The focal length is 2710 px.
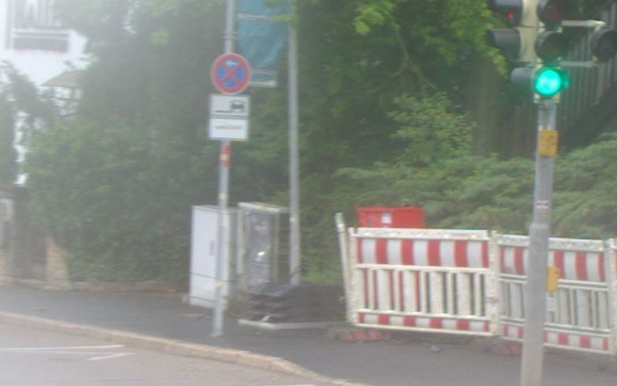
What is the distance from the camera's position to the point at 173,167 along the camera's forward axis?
118 ft

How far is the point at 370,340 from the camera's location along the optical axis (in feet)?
87.4

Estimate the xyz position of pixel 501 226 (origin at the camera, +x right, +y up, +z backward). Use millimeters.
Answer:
(1900, -332, -26832)

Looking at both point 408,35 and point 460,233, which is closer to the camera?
point 460,233

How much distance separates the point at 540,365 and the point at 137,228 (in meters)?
15.7

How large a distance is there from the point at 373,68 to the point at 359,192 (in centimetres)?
179

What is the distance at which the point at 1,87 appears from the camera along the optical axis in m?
46.3

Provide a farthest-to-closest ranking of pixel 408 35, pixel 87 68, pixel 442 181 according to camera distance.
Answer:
pixel 87 68, pixel 408 35, pixel 442 181

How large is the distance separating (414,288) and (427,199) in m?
1.25

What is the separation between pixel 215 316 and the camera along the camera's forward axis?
30650 mm

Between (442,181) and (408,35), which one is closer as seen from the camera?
(442,181)

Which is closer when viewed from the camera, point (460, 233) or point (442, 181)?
point (460, 233)

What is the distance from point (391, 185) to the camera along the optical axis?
30.3 metres

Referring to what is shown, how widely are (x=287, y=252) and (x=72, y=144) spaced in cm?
630

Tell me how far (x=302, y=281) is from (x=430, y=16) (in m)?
3.34

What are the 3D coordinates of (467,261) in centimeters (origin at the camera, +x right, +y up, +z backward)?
(151, -65, -2595)

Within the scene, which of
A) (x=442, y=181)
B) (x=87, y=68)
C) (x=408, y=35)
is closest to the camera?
(x=442, y=181)

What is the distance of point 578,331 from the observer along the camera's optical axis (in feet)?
79.5

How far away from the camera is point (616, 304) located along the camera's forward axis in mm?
23608

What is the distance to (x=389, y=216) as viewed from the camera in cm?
2767

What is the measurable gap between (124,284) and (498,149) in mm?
7790

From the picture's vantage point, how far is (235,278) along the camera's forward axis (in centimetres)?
3259

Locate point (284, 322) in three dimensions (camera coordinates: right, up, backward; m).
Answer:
(-0.26, -1.37, -29.00)
